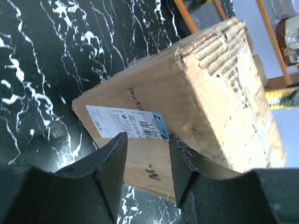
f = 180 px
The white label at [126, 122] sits 4.1 centimeters from the gripper's fingertips.
